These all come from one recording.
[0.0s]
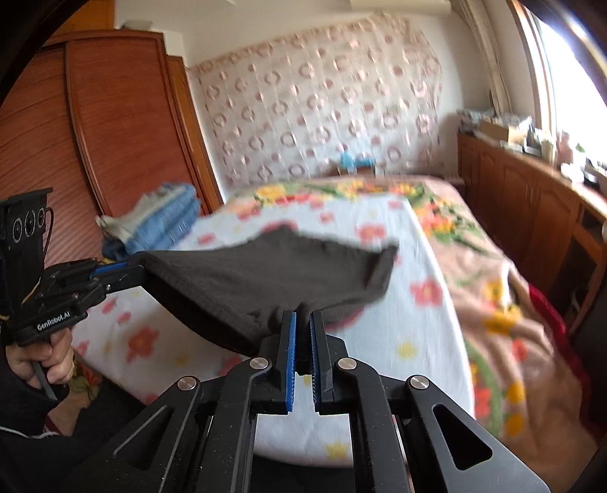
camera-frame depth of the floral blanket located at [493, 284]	542 millimeters
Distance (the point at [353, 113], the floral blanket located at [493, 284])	1832 millimeters
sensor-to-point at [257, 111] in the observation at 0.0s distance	1904 millimeters
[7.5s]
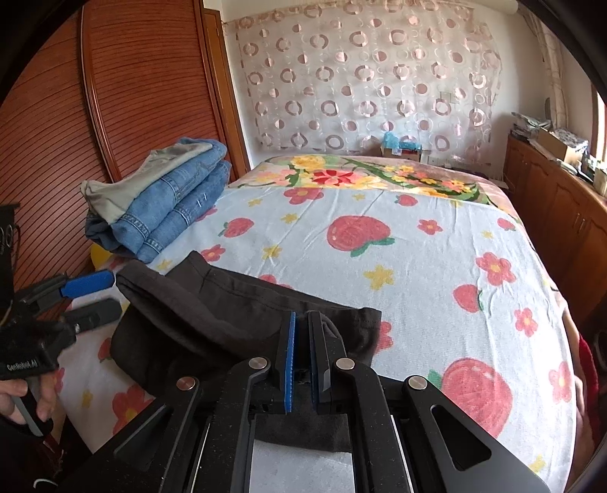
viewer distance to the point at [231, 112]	1841 millimeters
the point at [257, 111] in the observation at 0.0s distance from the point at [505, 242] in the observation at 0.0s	2328 millimeters
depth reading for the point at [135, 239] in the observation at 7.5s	263 millimeters
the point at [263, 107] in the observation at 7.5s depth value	1856 millimeters
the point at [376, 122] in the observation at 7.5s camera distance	1644 millimeters
